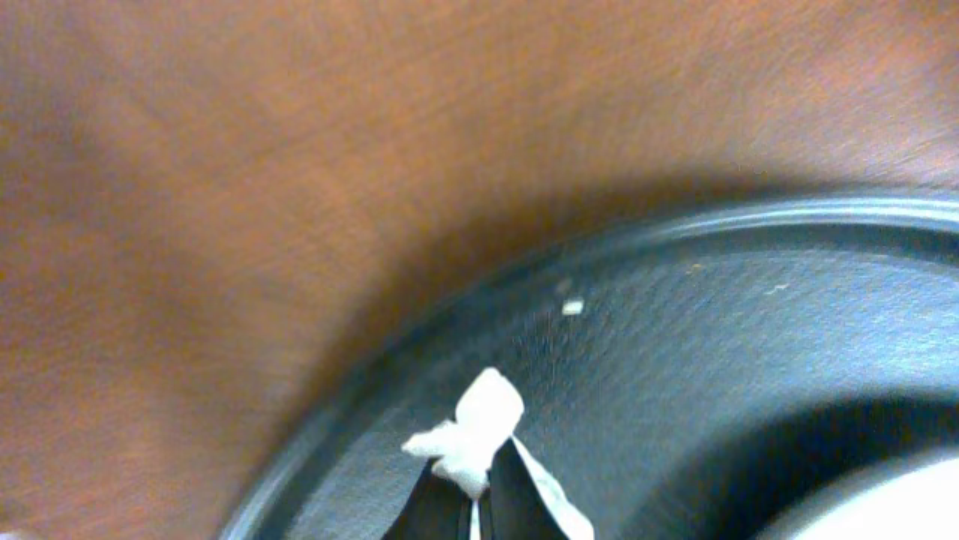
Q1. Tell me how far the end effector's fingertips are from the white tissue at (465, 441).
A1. ~1.5 cm

